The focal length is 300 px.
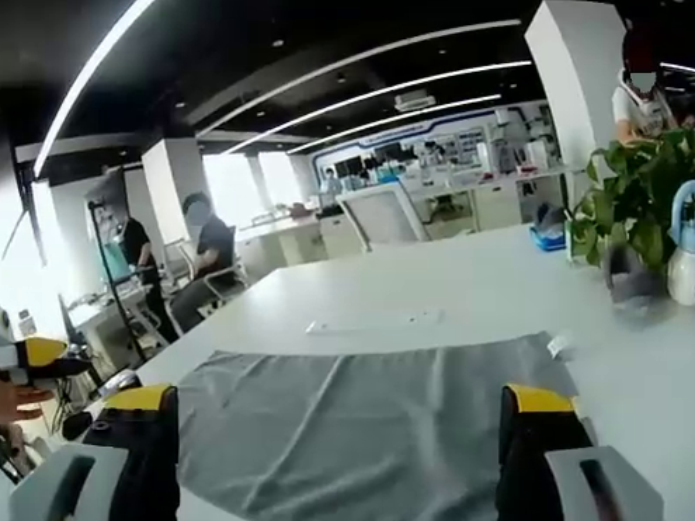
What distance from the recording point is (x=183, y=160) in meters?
4.063

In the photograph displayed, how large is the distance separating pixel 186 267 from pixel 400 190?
3.720m

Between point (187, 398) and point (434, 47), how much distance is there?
16.207ft

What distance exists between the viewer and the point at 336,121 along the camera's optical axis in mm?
6167

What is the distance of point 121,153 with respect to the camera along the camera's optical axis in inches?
149.35

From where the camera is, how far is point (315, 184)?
6.346 metres

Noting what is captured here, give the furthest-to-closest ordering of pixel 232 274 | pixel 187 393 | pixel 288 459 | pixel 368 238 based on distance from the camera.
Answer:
pixel 232 274 → pixel 368 238 → pixel 187 393 → pixel 288 459

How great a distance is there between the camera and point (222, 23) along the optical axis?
2.165 meters

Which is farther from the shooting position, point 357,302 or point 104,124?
point 104,124

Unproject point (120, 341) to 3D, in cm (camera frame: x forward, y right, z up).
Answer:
(214.0, -214.9, -79.1)

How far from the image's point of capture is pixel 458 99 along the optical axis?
222.29 inches

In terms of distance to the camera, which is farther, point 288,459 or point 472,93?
point 472,93

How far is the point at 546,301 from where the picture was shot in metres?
0.480

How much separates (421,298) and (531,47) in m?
4.214

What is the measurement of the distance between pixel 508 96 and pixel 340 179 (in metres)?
4.365

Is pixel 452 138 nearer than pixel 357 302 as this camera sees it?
No

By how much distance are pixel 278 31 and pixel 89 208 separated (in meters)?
2.770

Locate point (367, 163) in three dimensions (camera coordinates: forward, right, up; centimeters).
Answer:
(602.6, 43.0, 203.7)

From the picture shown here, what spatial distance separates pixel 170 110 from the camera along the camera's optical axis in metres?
3.392

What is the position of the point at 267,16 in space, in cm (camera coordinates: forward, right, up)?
(229.0, -80.7, 261.8)

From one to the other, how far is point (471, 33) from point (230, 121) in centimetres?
434.8

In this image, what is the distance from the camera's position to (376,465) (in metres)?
0.272

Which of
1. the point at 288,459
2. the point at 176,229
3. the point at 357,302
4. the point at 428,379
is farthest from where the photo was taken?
the point at 176,229
